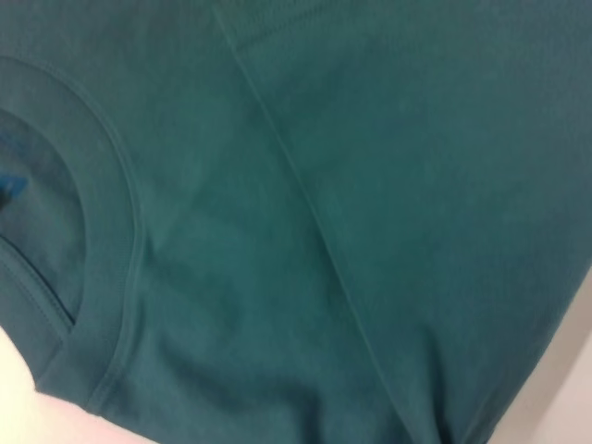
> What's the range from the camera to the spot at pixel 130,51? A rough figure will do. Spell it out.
Twenty-five centimetres.
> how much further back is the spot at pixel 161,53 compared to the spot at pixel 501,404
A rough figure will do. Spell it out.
Four centimetres.
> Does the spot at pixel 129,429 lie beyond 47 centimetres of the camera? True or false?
False.
